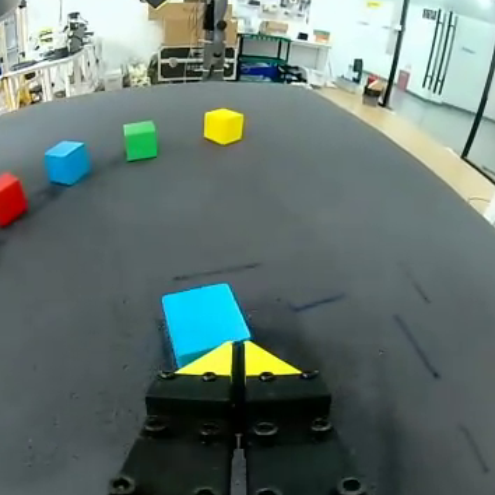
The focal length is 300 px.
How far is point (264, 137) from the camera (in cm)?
33.3
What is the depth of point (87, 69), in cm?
231.4
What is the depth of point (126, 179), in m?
0.240
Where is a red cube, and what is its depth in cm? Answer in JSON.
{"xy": [6, 197], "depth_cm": 17.3}
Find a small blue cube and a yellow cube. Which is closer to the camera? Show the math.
Small blue cube: pixel (204, 318), depth: about 11.4 cm
Yellow cube: pixel (223, 125), depth: about 29.4 cm
Comparison: 11.4 < 29.4
Answer: small blue cube
